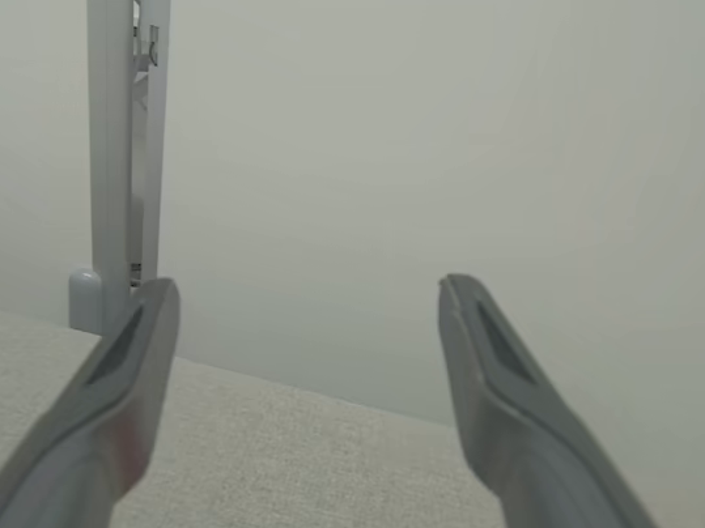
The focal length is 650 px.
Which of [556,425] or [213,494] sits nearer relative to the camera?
[556,425]

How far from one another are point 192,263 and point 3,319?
275 millimetres

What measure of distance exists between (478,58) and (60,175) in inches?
16.59

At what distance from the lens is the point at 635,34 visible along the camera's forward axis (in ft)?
1.62

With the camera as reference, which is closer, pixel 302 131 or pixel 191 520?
pixel 191 520

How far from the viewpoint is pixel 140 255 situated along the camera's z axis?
0.69m

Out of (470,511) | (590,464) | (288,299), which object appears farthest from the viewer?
(288,299)

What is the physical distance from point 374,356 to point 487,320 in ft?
1.93

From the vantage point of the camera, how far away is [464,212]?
587mm

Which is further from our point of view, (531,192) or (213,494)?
(531,192)

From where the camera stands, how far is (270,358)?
709mm

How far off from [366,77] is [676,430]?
1.441ft

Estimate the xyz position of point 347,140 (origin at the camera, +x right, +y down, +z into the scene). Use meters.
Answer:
(-0.006, -0.111, 0.576)

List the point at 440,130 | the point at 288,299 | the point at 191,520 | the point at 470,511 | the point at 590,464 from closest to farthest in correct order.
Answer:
the point at 590,464 → the point at 191,520 → the point at 470,511 → the point at 440,130 → the point at 288,299

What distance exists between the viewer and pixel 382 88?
0.55 meters

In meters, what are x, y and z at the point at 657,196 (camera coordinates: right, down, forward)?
(0.248, -0.056, 0.548)

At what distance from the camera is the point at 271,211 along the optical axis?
2.047 feet

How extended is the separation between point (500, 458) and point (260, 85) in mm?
525

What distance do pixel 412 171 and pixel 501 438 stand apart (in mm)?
506

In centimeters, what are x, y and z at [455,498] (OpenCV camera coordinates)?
(5.0, 11.6, 34.4)

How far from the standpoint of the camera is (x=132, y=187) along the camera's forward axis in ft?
2.11

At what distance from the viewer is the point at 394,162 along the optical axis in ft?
1.90

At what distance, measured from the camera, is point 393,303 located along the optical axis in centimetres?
64.6
